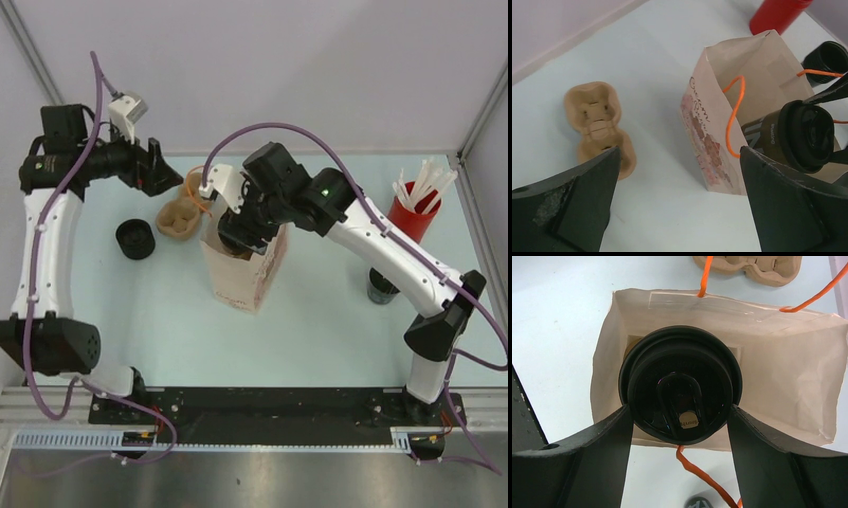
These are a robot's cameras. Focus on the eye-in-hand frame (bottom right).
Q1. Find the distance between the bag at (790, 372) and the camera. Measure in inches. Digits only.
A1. 9.5

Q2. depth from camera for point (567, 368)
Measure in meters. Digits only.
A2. 0.385

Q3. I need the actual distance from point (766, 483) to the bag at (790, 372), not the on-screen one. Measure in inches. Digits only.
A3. 7.7

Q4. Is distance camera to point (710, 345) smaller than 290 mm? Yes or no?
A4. Yes.

